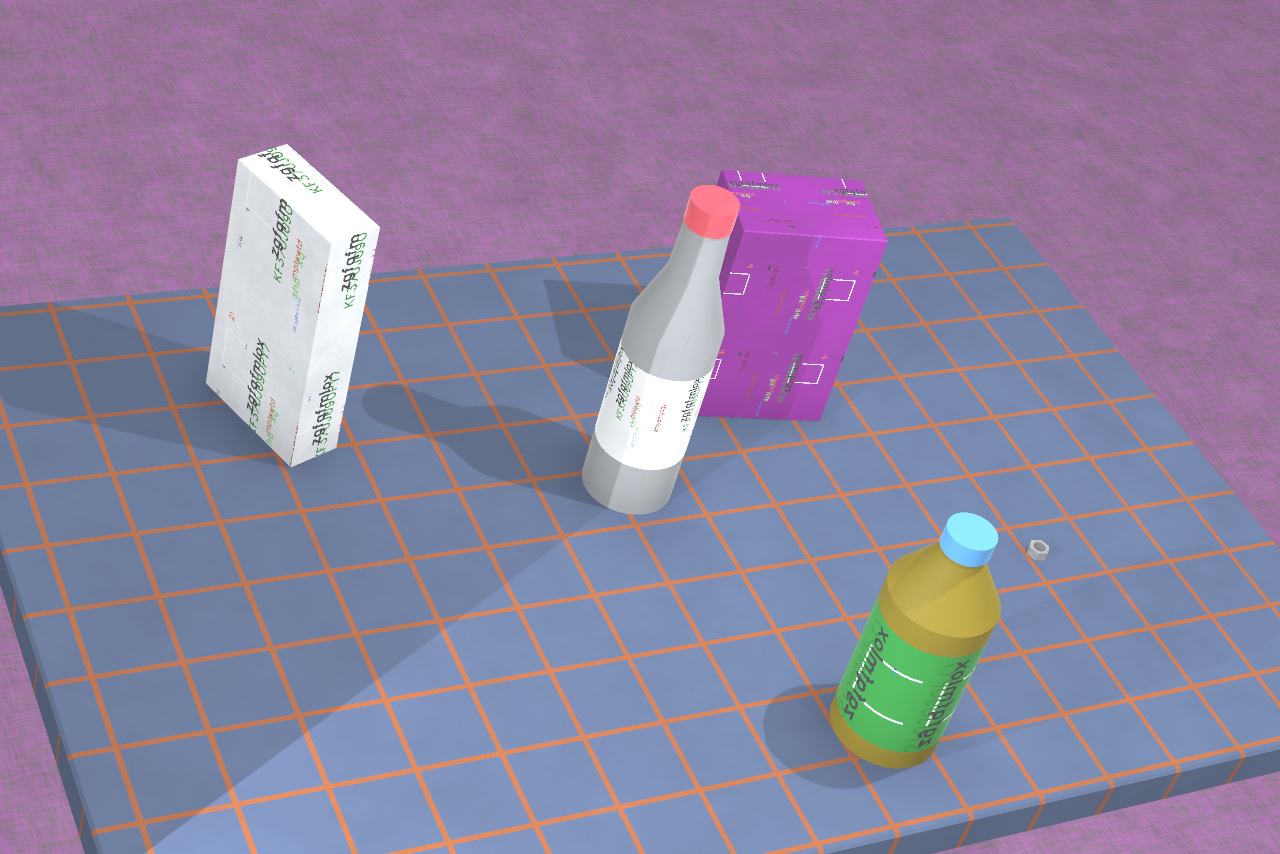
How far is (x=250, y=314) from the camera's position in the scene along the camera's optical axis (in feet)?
4.593

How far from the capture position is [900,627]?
4.242ft

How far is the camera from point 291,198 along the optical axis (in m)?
1.335

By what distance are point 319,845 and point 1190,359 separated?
6.075ft

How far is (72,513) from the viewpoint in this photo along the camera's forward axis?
1356mm

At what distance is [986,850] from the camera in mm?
2155

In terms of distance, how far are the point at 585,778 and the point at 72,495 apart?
35.4 centimetres

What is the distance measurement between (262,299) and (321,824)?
335 mm

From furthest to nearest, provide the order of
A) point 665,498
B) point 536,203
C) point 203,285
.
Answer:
point 536,203 → point 203,285 → point 665,498

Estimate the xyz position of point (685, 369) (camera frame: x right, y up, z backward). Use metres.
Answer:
(0.028, 0.035, -1.390)

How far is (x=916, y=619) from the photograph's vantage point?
1.284 meters

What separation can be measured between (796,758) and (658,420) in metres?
0.226

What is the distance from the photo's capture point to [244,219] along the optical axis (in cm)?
136.9

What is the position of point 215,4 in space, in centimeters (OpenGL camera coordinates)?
(-54.2, 53.9, -291.5)

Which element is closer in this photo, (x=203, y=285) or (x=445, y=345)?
(x=445, y=345)

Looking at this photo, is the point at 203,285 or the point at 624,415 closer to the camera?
the point at 624,415

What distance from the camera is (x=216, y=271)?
252.2 cm
